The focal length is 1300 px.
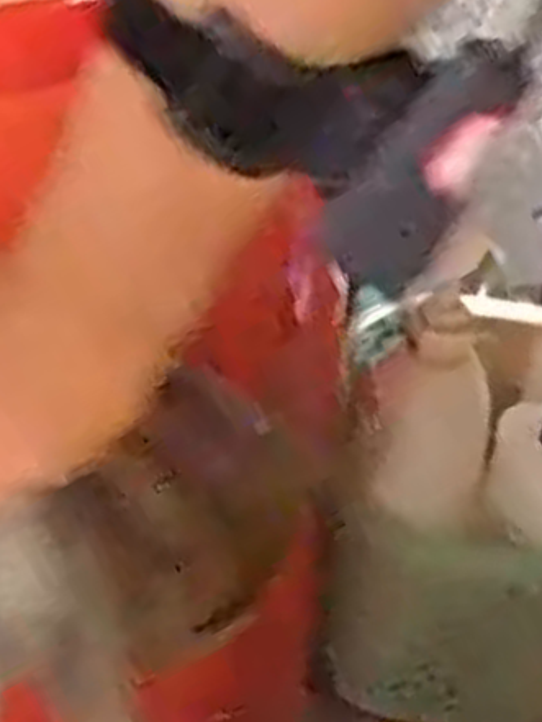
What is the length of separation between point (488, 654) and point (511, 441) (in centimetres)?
15.2

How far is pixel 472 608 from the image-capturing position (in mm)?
792

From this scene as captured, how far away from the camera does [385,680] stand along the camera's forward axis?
2.554ft

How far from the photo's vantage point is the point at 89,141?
38.0cm

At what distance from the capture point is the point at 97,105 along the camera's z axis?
0.376 meters

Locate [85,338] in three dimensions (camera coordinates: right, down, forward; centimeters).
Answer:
(-5.5, -0.6, 39.2)

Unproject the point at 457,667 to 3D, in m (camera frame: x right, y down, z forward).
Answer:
(0.115, 0.189, 0.784)

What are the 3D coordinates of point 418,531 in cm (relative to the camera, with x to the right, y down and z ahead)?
(8.3, 9.5, 71.9)

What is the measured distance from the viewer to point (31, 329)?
393 mm

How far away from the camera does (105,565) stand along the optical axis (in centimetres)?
49.8

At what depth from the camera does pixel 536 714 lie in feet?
2.554

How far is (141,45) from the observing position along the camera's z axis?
0.361 m

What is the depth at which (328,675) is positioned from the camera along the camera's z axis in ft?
2.543
